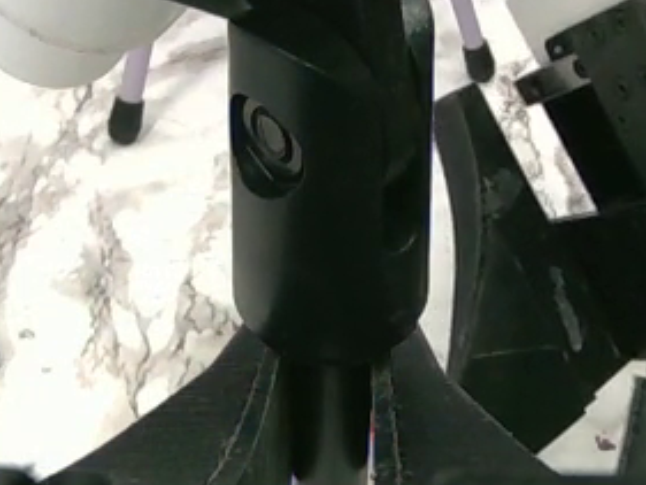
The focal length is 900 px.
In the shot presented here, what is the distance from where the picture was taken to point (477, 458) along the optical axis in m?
0.083

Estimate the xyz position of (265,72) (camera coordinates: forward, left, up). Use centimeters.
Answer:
(8.8, 0.6, 1.7)

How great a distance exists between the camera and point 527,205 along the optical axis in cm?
26.5

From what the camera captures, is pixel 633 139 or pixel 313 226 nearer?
pixel 313 226

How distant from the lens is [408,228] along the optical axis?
0.102 meters

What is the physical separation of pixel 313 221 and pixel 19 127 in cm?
49.5

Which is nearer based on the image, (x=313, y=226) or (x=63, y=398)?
(x=313, y=226)

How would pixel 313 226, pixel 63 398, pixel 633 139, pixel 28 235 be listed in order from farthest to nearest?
pixel 28 235, pixel 63 398, pixel 633 139, pixel 313 226

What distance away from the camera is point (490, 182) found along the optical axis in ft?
0.855

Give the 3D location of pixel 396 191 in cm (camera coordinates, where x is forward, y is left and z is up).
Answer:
(9.8, -0.8, 0.6)

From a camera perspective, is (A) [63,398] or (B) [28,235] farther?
(B) [28,235]

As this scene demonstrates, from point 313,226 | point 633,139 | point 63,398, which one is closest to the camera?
point 313,226

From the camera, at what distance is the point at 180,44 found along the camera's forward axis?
0.623m

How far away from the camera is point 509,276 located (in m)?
0.258

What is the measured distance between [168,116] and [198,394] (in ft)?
1.570

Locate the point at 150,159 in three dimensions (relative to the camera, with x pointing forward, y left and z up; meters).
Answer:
(0.535, 0.101, 0.049)

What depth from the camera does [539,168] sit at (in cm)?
54.0

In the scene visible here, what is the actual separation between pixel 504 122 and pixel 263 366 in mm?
485

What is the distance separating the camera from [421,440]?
0.088 m

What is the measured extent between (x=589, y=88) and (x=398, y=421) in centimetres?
17.7

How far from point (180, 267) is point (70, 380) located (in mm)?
83

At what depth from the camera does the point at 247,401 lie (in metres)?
0.100

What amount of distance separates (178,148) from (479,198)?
316mm
